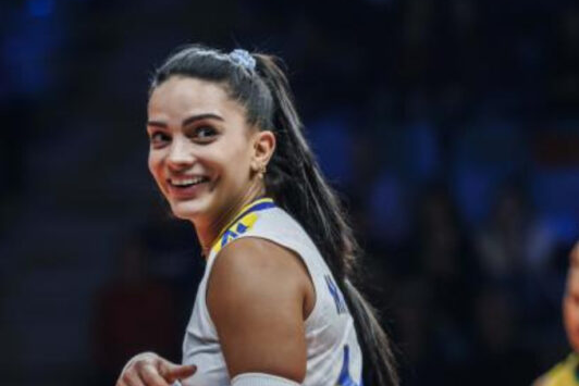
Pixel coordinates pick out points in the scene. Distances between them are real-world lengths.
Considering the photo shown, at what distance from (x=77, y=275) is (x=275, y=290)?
46.5 ft

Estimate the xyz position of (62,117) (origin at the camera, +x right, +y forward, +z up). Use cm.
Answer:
(-163, 2186, 54)

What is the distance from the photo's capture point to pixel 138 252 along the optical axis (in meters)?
16.1

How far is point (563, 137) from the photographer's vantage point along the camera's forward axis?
18252mm

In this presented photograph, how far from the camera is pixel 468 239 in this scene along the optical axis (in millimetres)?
16432

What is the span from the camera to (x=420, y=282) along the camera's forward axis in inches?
628

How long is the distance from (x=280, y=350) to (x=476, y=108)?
45.7ft

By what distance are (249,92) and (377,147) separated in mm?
12873

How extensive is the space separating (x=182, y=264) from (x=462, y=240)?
1.64 metres

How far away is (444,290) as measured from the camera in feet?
52.2

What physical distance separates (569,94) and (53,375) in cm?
371

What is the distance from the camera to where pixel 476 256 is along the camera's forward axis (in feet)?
53.7

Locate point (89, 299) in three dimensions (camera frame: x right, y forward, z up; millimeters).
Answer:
(-1256, 19081, -671)

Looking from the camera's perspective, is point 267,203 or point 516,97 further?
point 516,97

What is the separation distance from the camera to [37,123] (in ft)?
70.9

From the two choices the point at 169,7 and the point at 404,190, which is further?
the point at 169,7

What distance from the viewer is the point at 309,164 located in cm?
597

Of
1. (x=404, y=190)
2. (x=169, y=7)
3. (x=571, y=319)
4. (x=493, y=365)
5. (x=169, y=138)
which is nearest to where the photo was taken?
(x=169, y=138)

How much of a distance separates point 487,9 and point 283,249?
14938mm

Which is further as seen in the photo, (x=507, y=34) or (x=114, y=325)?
(x=507, y=34)

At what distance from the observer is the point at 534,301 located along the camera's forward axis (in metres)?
16.5

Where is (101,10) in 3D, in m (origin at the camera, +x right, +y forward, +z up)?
(-1.47, 23.80, 1.43)

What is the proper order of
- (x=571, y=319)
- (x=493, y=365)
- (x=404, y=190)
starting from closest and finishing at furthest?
(x=571, y=319) → (x=493, y=365) → (x=404, y=190)
